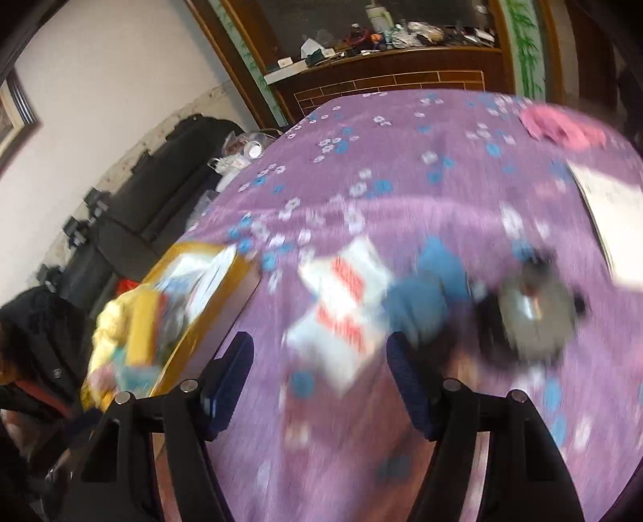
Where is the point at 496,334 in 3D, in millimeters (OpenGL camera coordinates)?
(101, -37, -112)

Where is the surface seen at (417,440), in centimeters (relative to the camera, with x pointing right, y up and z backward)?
(6.2, -10.9, -12.2)

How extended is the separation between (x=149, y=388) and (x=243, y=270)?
15.1 centimetres

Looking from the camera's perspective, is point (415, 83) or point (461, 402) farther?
point (415, 83)

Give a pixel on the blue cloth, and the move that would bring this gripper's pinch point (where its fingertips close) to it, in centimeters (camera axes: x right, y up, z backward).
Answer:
[430,289], offset (7.1, 2.4, -2.1)

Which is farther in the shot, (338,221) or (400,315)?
(338,221)

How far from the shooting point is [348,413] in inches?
5.96

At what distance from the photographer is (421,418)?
6.7 cm

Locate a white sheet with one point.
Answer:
(615, 217)

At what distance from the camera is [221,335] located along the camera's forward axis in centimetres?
22.4

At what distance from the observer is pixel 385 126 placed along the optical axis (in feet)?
1.262

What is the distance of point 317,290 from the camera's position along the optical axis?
0.695 ft

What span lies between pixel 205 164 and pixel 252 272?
3.760 ft

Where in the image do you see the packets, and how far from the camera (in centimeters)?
(342, 305), 19.2 centimeters

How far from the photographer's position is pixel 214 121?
1.128 metres

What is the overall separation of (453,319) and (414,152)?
255 mm

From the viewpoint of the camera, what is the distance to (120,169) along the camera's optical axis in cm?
92.6

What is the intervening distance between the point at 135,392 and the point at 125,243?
1013 millimetres

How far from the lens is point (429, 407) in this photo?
0.064 metres

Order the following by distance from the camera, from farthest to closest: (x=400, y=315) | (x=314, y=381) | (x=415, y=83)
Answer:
(x=415, y=83) > (x=314, y=381) > (x=400, y=315)
